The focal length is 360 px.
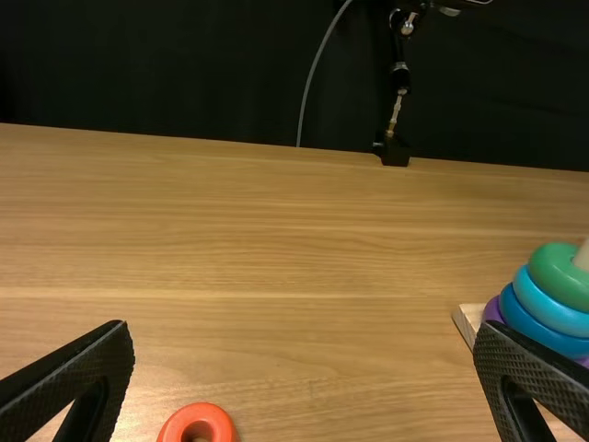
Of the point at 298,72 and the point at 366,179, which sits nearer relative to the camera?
the point at 366,179

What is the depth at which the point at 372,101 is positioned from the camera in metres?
0.66

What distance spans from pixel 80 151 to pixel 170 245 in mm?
256

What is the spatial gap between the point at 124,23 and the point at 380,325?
572 mm

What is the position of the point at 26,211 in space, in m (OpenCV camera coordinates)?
(-0.280, -0.008, 0.367)

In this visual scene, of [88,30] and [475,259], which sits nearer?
[475,259]

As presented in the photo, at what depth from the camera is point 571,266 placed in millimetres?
235

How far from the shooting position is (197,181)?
1.538ft

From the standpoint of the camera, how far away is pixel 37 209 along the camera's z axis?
1.223ft

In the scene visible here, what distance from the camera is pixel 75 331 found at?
25.8cm

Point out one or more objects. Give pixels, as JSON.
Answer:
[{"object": "peg", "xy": [582, 257]}]

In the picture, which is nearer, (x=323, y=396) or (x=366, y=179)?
(x=323, y=396)

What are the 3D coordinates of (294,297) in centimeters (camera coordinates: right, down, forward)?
(-0.3, 6.9, 31.7)

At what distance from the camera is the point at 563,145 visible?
775 mm

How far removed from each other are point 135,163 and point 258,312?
1.018 ft

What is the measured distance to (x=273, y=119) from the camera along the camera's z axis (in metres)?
0.65

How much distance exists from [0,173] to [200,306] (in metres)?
0.32

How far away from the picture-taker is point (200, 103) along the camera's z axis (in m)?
0.62
